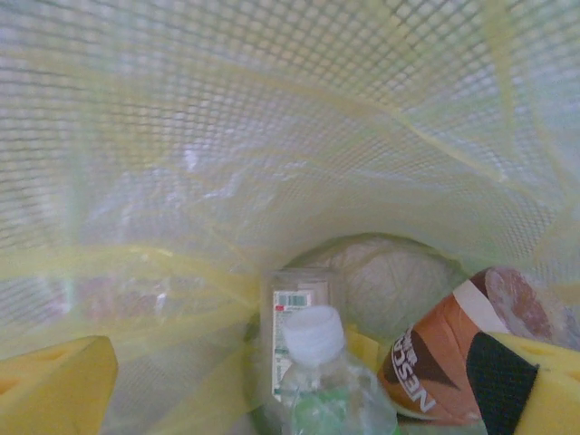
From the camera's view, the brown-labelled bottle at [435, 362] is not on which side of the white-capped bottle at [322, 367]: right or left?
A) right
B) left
B

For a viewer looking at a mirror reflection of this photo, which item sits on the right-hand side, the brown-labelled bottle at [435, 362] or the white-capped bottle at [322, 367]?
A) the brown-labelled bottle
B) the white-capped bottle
B

